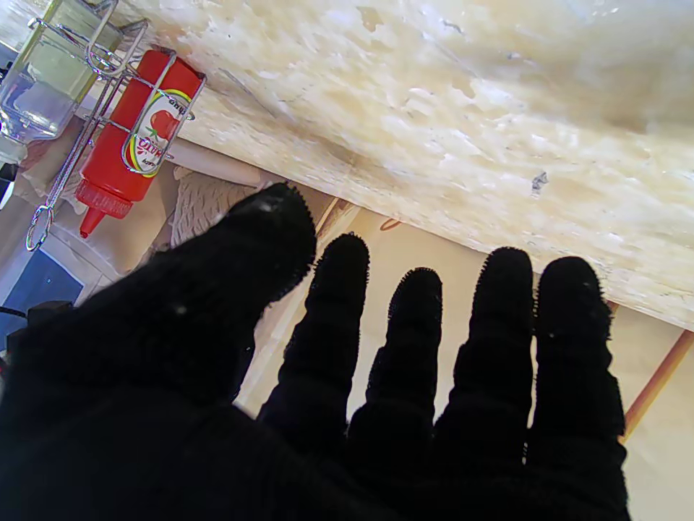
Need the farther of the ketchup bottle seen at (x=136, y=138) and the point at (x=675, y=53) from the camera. the ketchup bottle seen at (x=136, y=138)
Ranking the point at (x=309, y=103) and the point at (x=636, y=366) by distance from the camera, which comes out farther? the point at (x=636, y=366)
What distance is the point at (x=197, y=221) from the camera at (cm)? 65.6 centimetres
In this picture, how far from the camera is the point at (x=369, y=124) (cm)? 26.0 centimetres
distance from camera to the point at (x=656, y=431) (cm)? 35.7 centimetres
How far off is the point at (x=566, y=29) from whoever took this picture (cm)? 11.7 centimetres
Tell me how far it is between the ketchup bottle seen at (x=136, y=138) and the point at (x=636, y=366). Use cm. 49.7 centimetres
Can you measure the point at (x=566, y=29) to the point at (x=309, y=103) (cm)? 18.7 centimetres
